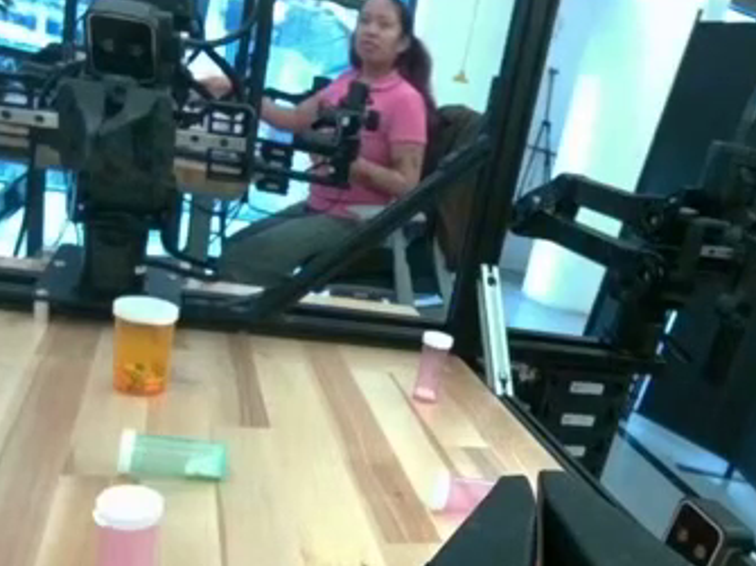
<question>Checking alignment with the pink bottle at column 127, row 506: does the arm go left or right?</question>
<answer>left</answer>
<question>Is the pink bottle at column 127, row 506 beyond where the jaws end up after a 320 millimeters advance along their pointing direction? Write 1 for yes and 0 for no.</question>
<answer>0</answer>
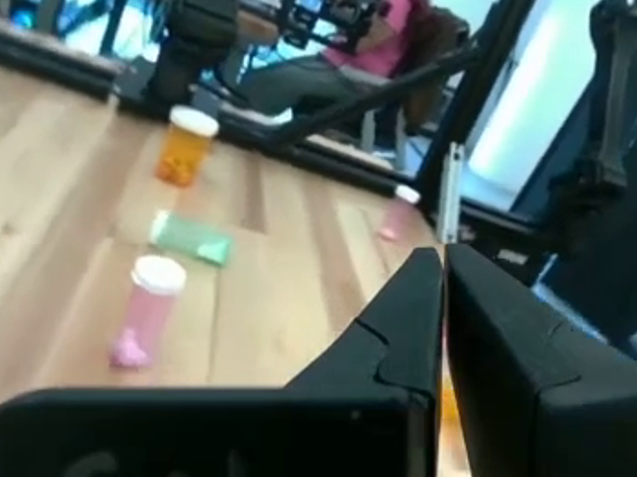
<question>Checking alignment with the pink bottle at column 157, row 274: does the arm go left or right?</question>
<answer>left</answer>
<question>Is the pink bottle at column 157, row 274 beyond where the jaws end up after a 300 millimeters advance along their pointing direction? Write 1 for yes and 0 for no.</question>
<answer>0</answer>
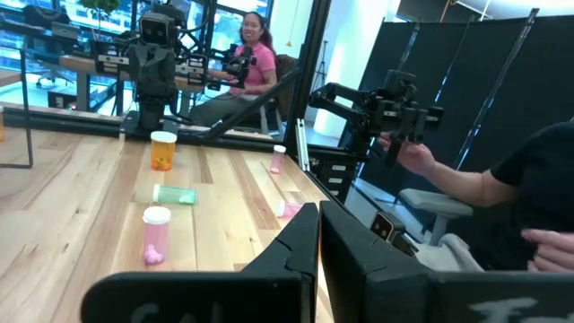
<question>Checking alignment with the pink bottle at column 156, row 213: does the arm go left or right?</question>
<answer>left</answer>
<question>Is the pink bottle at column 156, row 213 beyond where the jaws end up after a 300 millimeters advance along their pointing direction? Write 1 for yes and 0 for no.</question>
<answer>0</answer>
